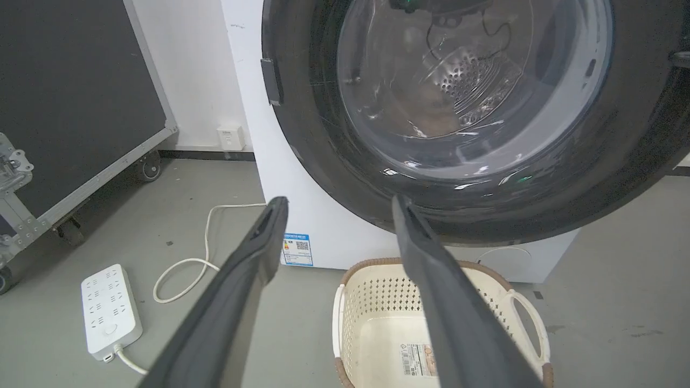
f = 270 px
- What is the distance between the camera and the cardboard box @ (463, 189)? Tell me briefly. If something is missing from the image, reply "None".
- None
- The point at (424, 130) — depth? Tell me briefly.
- Depth: 439 mm.
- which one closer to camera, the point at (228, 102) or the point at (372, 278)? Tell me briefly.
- The point at (372, 278) is nearer.
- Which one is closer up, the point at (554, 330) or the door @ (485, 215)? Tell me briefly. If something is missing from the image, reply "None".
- The door @ (485, 215) is closer.
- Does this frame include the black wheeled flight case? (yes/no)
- Yes.
